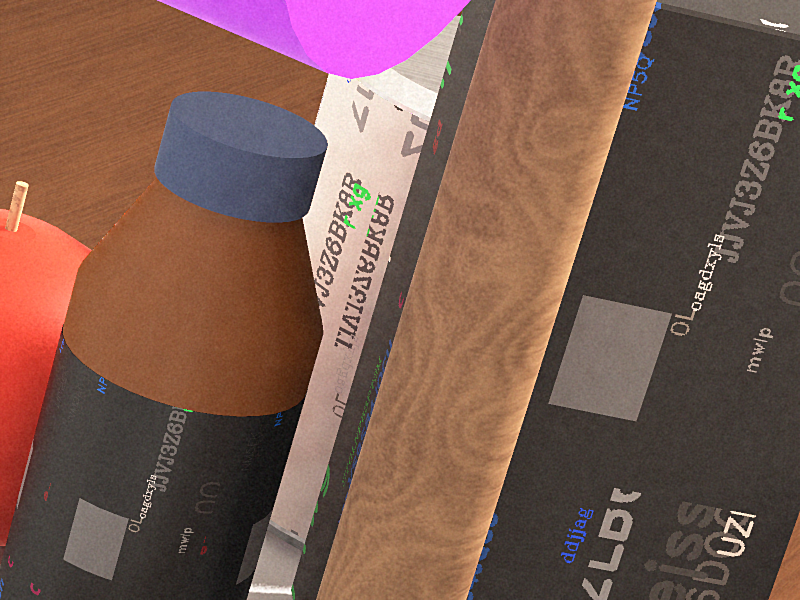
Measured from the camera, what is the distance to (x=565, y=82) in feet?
1.756

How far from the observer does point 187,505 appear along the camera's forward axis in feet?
2.069

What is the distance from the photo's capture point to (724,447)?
61.9 centimetres

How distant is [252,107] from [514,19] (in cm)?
11.0

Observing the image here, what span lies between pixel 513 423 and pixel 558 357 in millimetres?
47

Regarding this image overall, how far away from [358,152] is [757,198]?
0.452 ft

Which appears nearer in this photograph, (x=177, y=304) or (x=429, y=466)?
(x=429, y=466)

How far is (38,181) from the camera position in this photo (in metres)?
3.179

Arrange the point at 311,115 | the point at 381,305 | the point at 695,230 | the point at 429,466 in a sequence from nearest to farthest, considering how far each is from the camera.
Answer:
the point at 429,466 < the point at 695,230 < the point at 381,305 < the point at 311,115

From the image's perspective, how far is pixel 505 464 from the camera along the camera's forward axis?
567 mm

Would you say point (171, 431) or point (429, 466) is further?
point (171, 431)

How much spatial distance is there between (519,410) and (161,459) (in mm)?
91

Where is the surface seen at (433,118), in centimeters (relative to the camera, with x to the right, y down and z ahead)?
(0.7, -3.7, 68.3)

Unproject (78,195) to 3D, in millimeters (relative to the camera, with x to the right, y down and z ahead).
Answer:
(-301, -98, 3175)

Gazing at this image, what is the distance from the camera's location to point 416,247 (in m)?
0.675

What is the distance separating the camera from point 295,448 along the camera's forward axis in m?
0.737

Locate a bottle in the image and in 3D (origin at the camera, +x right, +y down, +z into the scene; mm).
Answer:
(178, 371), at (-41, 13, 620)

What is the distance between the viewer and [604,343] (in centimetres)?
60.8
